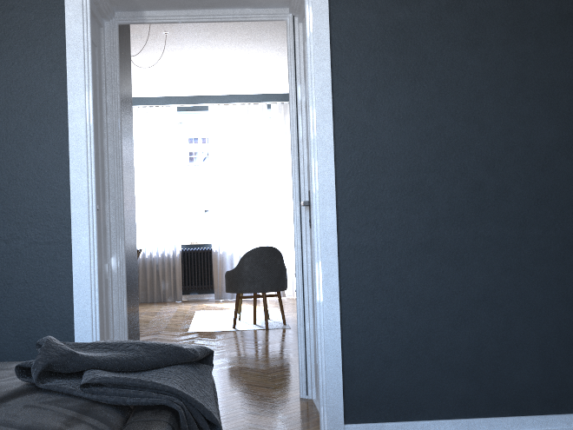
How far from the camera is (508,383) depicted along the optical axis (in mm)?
3527

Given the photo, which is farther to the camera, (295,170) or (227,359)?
(227,359)

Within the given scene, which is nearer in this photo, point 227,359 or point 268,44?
point 227,359

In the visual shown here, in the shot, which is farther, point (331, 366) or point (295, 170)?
point (295, 170)

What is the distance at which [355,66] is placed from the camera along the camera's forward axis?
3.50 metres

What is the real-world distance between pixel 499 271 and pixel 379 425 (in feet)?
2.89

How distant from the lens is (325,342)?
344 cm

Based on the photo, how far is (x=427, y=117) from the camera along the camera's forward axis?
11.6 ft

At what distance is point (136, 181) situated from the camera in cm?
1078

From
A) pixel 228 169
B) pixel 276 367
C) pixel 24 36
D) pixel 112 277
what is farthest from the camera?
pixel 228 169

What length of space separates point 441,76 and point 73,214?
1769mm

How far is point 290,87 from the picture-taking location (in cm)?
443

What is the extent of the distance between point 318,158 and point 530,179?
0.98 metres

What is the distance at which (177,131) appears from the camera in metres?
10.9

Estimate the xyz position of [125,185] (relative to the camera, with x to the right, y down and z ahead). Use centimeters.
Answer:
(-104, -19, 496)

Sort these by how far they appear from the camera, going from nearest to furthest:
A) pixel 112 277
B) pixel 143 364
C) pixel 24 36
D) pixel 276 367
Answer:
pixel 143 364 → pixel 24 36 → pixel 112 277 → pixel 276 367

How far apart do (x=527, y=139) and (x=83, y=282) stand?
210cm

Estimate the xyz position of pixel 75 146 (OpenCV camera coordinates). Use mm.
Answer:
(-929, -303, 3369)

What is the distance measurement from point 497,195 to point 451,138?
13.2 inches

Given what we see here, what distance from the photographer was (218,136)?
430 inches

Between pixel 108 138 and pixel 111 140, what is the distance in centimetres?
2

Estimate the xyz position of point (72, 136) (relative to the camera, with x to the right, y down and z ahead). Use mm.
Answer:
(-945, -345, 3369)

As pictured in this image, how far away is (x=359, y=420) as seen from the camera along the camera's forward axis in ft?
11.4
